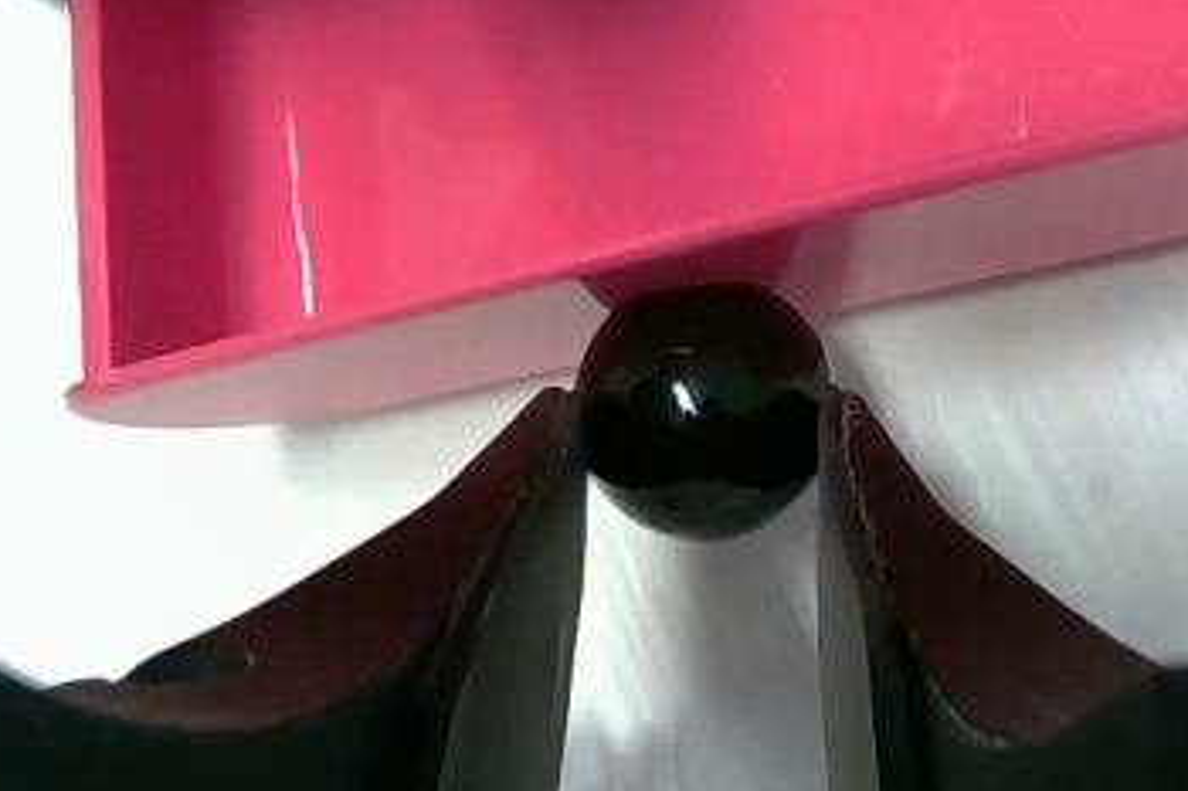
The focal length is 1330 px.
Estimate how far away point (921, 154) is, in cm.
17.0
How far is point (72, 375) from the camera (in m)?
0.240
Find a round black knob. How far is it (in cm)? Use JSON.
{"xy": [704, 378], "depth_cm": 14.0}
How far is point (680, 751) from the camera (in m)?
0.182
